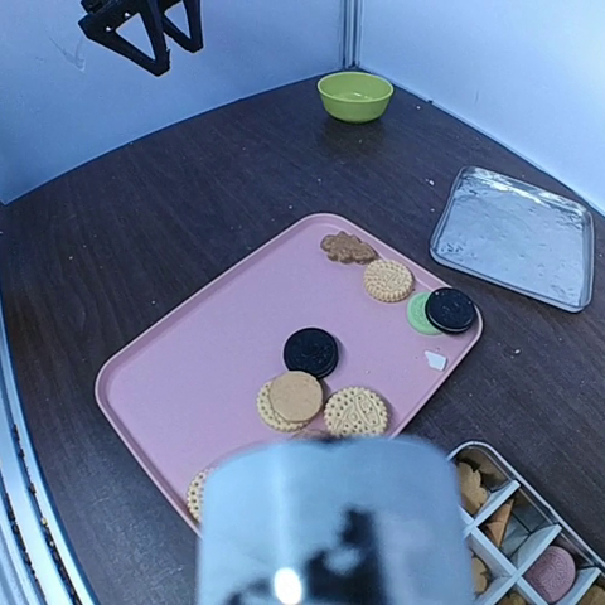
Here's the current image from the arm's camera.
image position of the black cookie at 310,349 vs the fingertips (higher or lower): higher
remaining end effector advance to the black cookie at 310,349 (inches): 9.7
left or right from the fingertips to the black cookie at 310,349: left
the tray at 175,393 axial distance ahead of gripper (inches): 8.5
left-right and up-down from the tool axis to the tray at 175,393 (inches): 5.1 left; 4.8 down
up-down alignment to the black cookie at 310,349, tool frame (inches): 3.7 down
